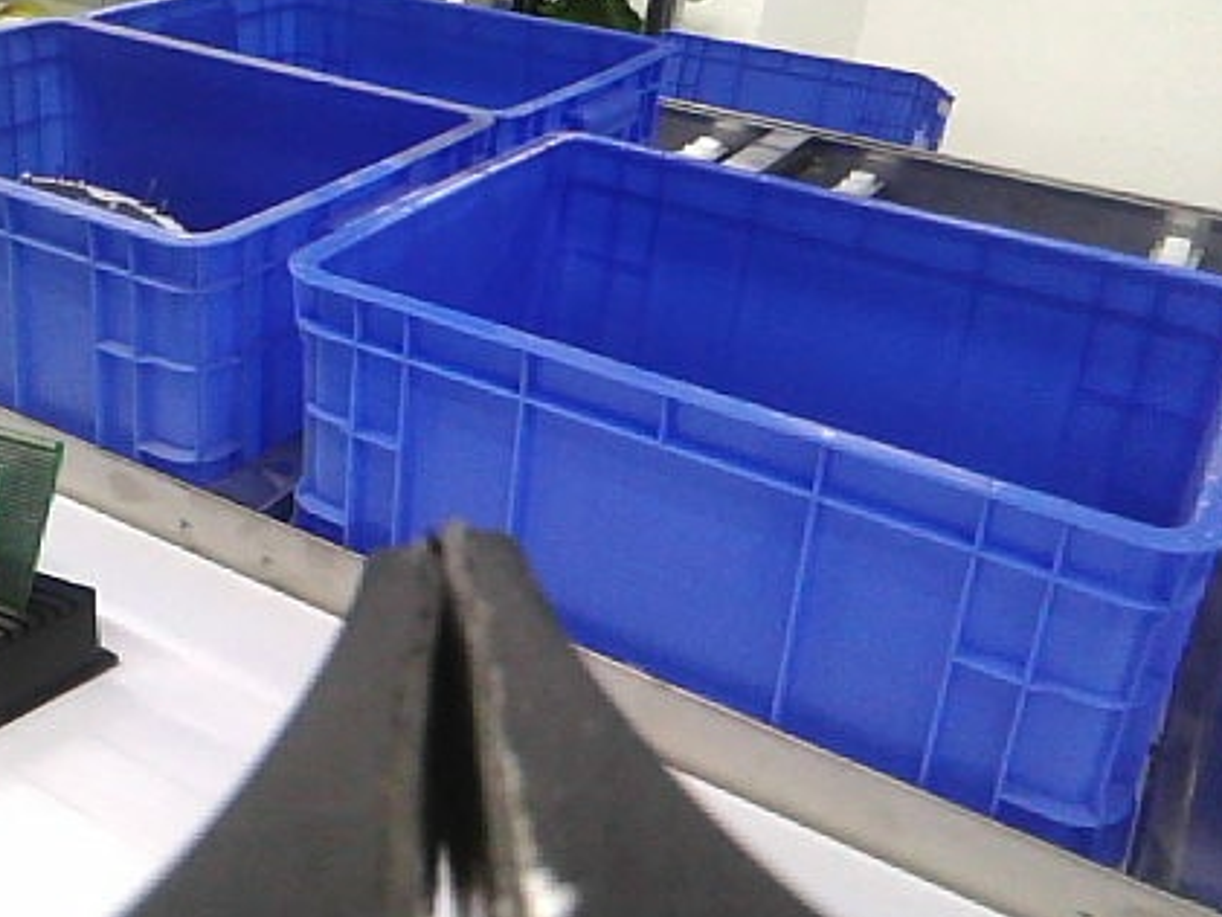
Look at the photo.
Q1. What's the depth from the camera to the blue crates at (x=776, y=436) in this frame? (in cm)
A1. About 59.6 cm.

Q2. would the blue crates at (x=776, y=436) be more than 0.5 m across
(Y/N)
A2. N.

